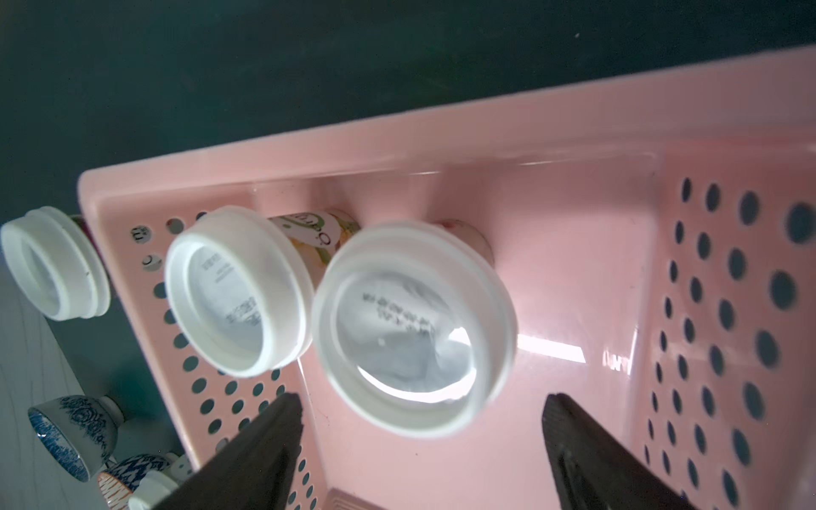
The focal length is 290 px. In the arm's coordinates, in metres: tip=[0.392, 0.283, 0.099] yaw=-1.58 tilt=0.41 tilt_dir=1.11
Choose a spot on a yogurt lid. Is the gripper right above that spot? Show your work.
Yogurt lid: pixel (415, 328)
Spot straight below the gripper: (418, 412)
Offset right in the picture ≈ -0.003 m
Offset up in the picture ≈ 0.025 m
Picture right, in the arm's axes = (cos(yaw), sin(yaw)) = (cos(-1.58), sin(-1.58)) = (-0.009, -1.000)
Picture up, in the arm's axes = (-sin(yaw), cos(yaw)) = (1.000, -0.009)
Move = offset right · picture right + offset up · picture up = -0.003 · (-0.009, -1.000) + 0.025 · (1.000, -0.009) = (0.025, 0.003) m
Target = tip + move = (0.392, 0.283) + (0.025, 0.003) = (0.417, 0.286) m
Distance to move = √(0.025² + 0.003²) = 0.025 m
Lined up (within 0.02 m)? 0.025 ≥ 0.02, so no
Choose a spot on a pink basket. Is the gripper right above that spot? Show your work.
Pink basket: pixel (582, 270)
Spot straight below the gripper: (418, 412)
Offset right in the picture ≈ 0.055 m
Offset up in the picture ≈ 0.028 m
Picture right, in the arm's axes = (cos(yaw), sin(yaw)) = (cos(-1.58), sin(-1.58)) = (-0.009, -1.000)
Picture up, in the arm's axes = (-sin(yaw), cos(yaw)) = (1.000, -0.009)
Move = offset right · picture right + offset up · picture up = 0.055 · (-0.009, -1.000) + 0.028 · (1.000, -0.009) = (0.028, -0.055) m
Target = tip + move = (0.392, 0.283) + (0.028, -0.055) = (0.420, 0.228) m
Distance to move = √(0.028² + (-0.055)²) = 0.062 m
Lined up (within 0.02 m)? 0.062 ≥ 0.02, so no
